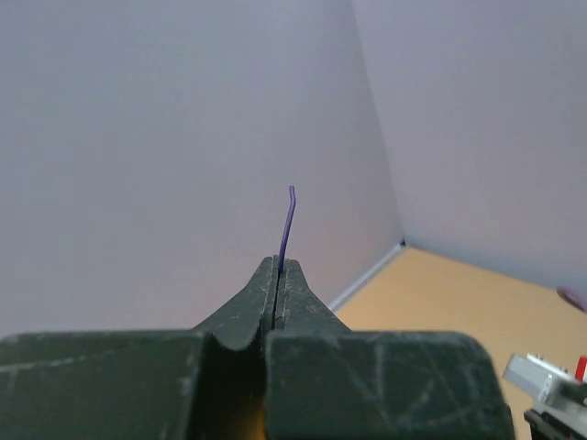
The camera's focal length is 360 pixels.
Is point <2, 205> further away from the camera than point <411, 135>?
No
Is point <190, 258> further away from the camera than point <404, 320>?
No
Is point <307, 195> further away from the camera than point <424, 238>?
No
